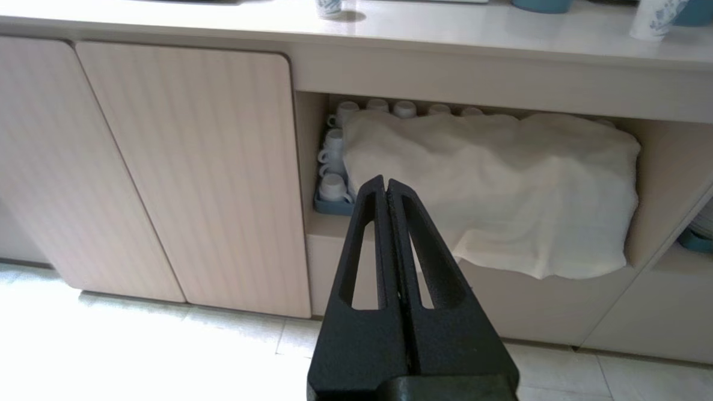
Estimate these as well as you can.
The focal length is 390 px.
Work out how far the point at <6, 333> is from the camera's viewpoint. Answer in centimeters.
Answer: 118.9 cm or so.
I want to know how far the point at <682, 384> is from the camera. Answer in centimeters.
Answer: 112.9 cm.
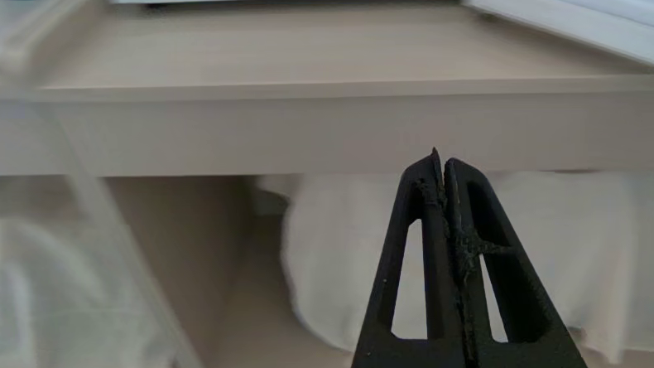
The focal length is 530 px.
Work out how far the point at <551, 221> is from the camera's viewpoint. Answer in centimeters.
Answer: 62.6 cm or so.
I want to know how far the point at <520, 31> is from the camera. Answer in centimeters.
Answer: 47.5 cm.
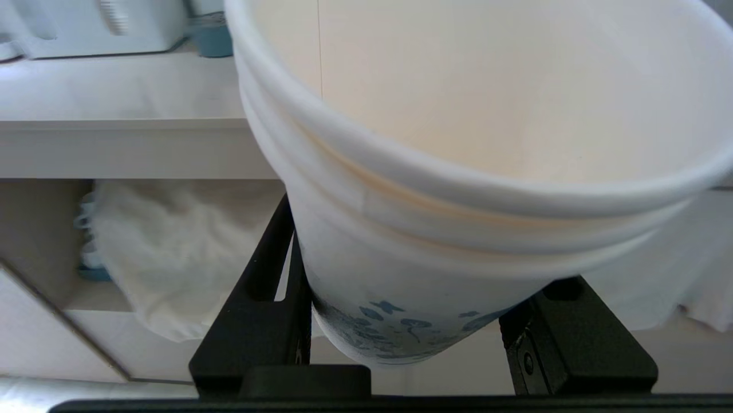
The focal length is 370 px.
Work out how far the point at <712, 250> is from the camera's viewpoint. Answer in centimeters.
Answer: 66.2 cm or so.
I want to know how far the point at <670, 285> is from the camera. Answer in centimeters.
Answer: 70.5 cm.
